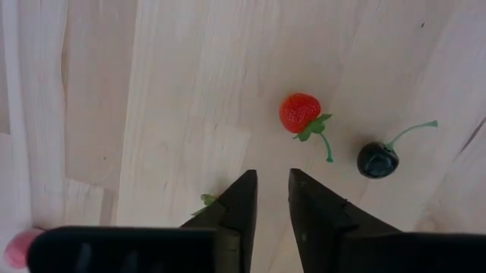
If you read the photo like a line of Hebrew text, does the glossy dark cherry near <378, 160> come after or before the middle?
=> Before.
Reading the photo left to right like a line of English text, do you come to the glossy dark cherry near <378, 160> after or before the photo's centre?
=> After.
